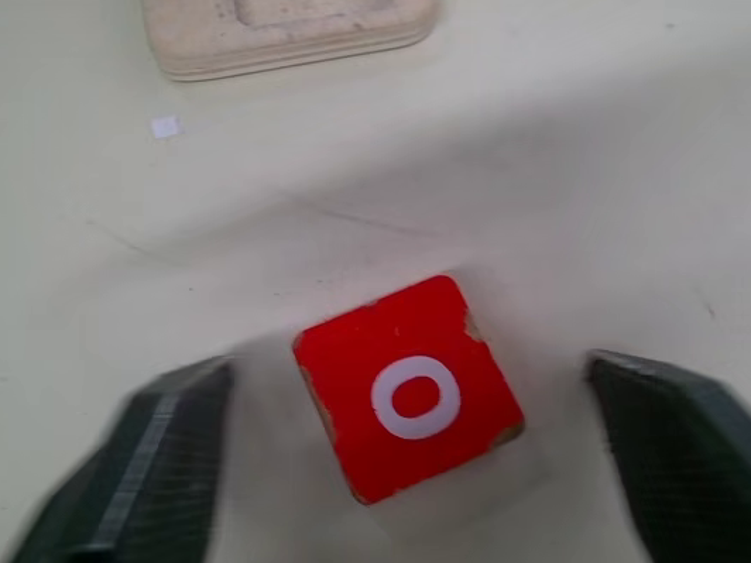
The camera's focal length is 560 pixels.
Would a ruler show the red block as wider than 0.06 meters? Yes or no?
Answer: No
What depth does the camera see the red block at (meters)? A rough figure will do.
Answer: 0.10 meters
